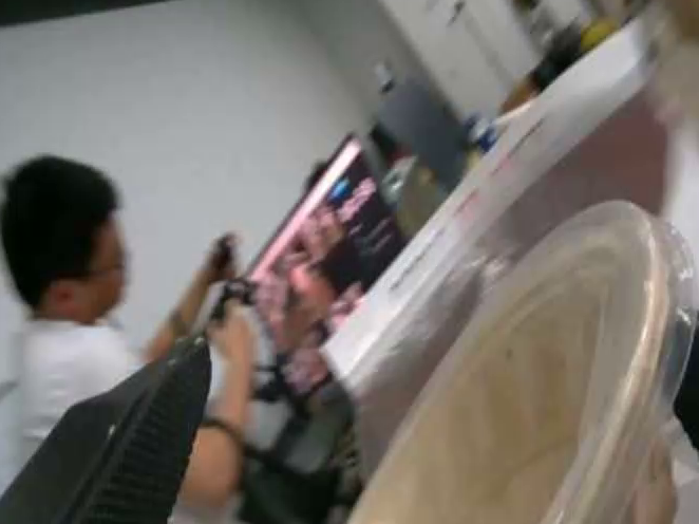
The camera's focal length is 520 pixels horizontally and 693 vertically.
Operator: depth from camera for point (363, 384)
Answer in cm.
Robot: 36.3
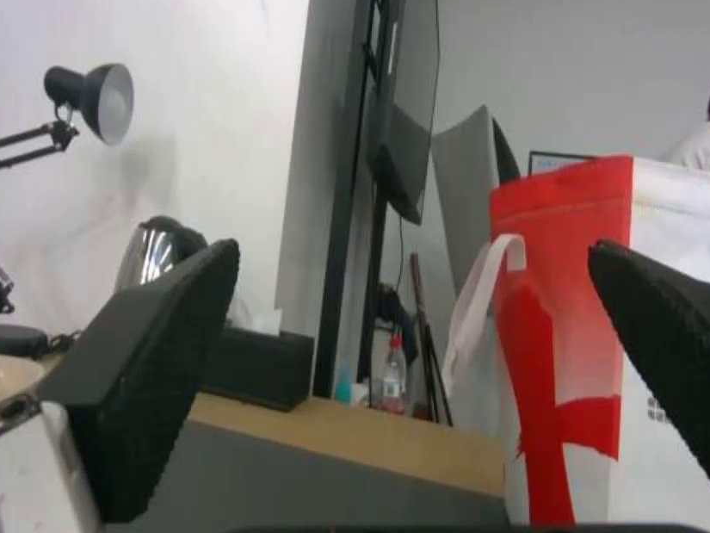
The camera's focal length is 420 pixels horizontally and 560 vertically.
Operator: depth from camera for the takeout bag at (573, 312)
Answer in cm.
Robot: 30.2
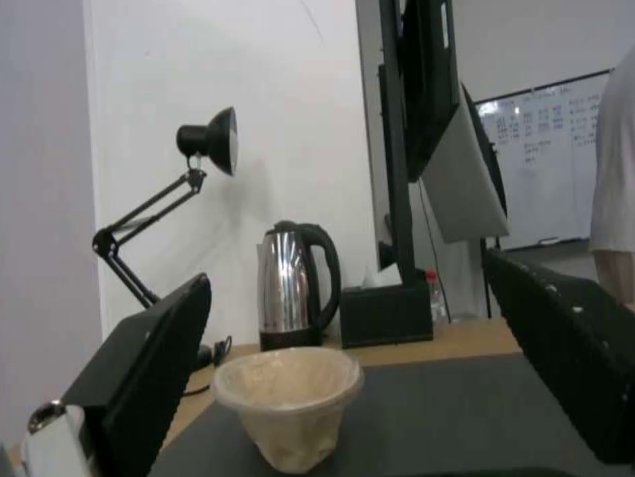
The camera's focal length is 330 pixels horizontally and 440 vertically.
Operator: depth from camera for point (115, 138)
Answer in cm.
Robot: 102.6
